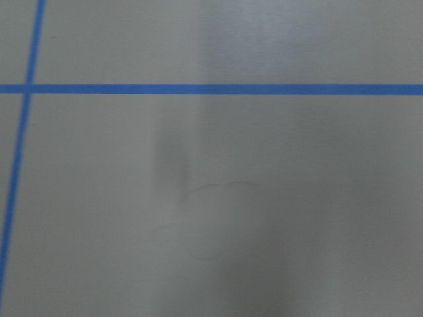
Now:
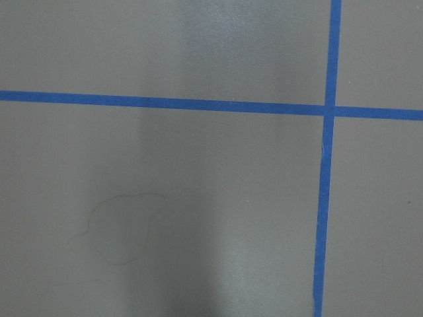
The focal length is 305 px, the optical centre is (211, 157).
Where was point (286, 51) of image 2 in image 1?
[368, 32]
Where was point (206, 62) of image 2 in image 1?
[284, 48]
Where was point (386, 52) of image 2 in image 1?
out of view
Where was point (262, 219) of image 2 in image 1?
[353, 209]
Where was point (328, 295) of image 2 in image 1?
out of view
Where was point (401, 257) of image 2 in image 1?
out of view
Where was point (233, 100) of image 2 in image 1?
[314, 84]
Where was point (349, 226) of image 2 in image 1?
out of view
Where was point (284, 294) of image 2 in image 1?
[384, 296]
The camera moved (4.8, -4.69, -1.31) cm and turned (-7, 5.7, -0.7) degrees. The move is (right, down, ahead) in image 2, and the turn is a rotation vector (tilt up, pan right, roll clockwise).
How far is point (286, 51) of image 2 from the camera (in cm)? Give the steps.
Same point in image 1: (368, 32)
Lens distortion: small
With the camera's turn undone = (368, 32) rotated by (7, -5.7, 0.7) degrees = (341, -5)
Parallax in y = -5 - 51 = -56 px
Pixels from centre = -5 - 157 = -162 px
Depth = (focal length × move down - pixels from centre × move ahead) / parallax = (305 × (-4.69) - (-162) × (-1.31)) / (-56) = (-1430.45 - 212.22) / (-56) = -1642.67 / (-56) = 29.3 cm
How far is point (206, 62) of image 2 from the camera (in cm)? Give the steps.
Same point in image 1: (284, 48)
Lens distortion: small
With the camera's turn undone = (284, 48) rotated by (7, -5.7, 0.7) degrees = (257, 7)
Parallax in y = 7 - 62 = -55 px
Pixels from centre = 7 - 157 = -150 px
Depth = (focal length × move down - pixels from centre × move ahead) / parallax = (305 × (-4.69) - (-150) × (-1.31)) / (-55) = (-1430.45 - 196.5) / (-55) = -1626.95 / (-55) = 29.6 cm
